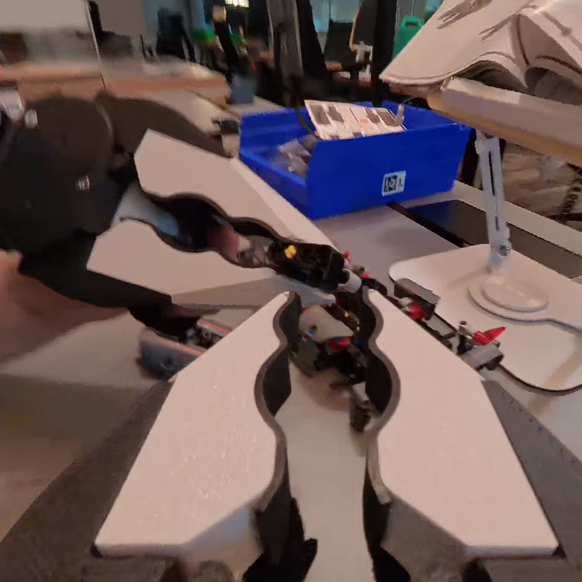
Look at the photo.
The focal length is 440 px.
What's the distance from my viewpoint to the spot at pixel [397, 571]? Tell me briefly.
About 19.7 cm.
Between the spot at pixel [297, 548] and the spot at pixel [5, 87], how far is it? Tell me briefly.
It's about 70.5 cm.
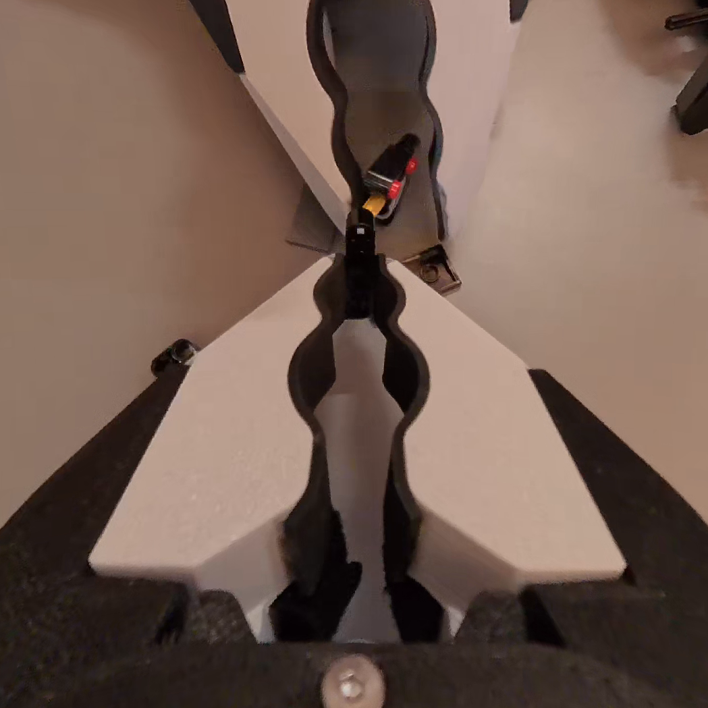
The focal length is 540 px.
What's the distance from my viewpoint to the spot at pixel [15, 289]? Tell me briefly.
About 19.4 cm.
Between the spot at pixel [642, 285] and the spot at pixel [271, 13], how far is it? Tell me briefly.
It's about 13.9 cm.
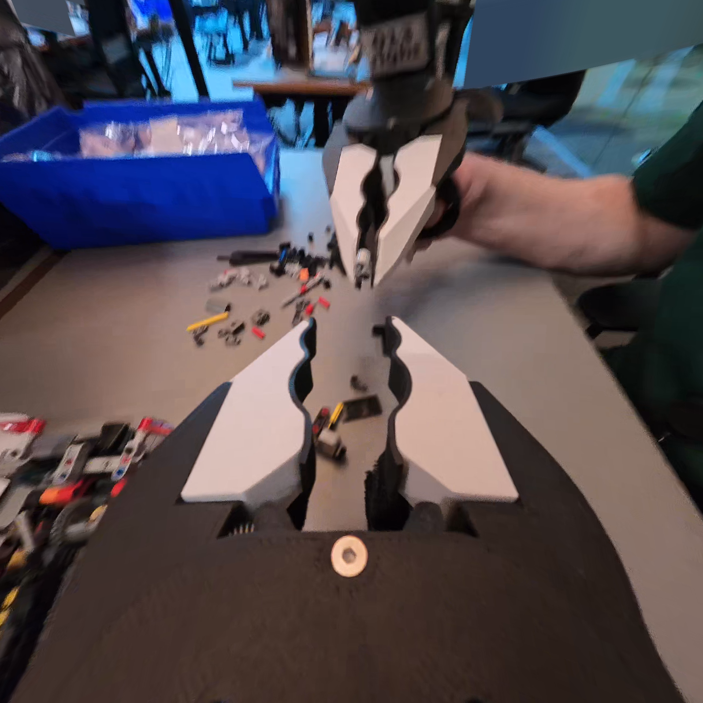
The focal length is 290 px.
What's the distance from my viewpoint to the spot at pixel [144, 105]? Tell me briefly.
About 41.7 cm.
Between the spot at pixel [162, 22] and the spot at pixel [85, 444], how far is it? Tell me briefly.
It's about 389.8 cm.
